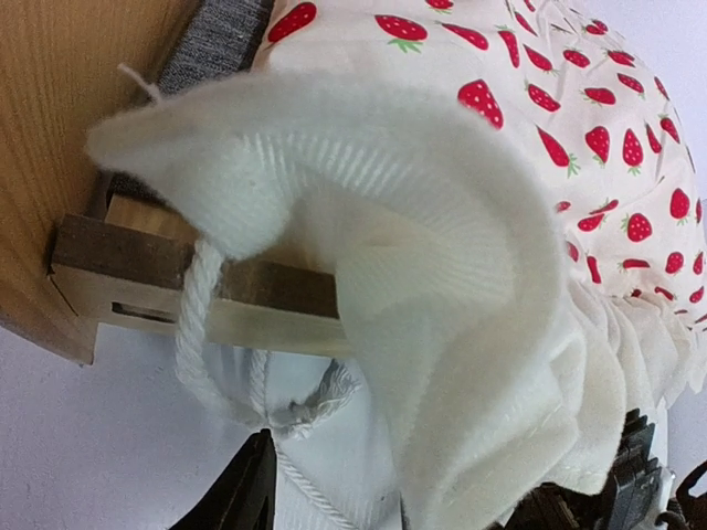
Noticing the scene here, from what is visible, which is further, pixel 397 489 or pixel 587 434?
pixel 397 489

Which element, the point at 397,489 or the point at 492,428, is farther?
the point at 397,489

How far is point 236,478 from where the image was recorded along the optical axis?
0.069 metres

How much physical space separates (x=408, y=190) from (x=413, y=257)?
0.014m

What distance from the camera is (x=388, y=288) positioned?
0.237ft

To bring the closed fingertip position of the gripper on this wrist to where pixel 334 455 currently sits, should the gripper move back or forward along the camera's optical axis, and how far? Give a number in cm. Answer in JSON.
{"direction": "forward", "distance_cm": 7.3}

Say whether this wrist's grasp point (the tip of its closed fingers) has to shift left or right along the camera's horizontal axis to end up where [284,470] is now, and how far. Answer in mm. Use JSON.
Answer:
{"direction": "left", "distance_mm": 26}

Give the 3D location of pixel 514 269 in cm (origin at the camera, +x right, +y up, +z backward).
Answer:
(3.0, -0.2, -6.1)

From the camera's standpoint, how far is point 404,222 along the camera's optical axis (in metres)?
0.066

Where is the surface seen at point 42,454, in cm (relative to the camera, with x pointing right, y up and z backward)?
(-11.6, -7.6, -9.9)

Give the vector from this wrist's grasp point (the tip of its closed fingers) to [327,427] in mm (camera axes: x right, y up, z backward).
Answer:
(-7, -29, -76)

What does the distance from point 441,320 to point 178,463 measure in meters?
0.128

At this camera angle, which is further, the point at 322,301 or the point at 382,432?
the point at 382,432

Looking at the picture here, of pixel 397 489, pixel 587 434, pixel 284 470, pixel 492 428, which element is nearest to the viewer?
pixel 492 428

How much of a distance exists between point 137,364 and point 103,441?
36 millimetres

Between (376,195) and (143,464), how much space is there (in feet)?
0.456

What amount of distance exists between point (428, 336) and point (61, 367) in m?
0.139

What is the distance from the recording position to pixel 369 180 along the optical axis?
60 millimetres

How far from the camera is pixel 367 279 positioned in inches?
2.93

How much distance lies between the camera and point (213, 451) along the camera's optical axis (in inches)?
5.45

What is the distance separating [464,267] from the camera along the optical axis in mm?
64

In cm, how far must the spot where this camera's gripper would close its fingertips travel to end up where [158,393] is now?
8.6

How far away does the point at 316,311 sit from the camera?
0.290 feet

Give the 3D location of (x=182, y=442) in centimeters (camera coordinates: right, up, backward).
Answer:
(-6.6, -7.6, -13.3)

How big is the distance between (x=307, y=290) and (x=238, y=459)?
44 millimetres

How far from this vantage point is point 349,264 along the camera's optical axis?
76 mm

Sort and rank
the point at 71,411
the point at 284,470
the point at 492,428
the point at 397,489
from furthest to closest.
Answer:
the point at 397,489 > the point at 284,470 > the point at 71,411 > the point at 492,428
